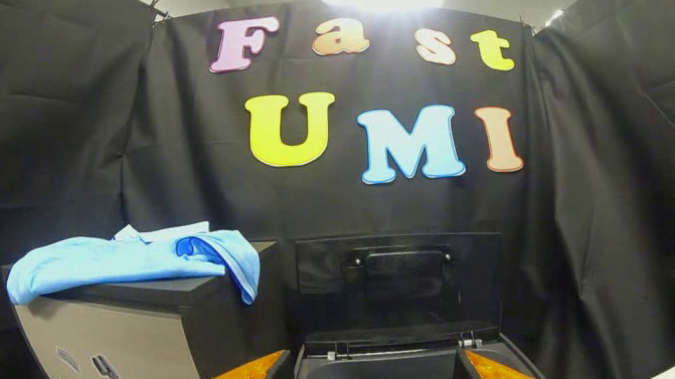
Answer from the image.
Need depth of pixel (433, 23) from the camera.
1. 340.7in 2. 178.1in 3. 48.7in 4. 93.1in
3

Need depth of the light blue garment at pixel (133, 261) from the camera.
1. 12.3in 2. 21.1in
1

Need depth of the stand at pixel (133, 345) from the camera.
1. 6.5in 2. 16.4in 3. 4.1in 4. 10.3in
4

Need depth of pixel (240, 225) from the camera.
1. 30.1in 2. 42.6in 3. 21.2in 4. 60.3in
2

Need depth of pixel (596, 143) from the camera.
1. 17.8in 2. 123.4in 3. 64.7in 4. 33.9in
4

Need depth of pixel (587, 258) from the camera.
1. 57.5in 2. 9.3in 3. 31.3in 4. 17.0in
3

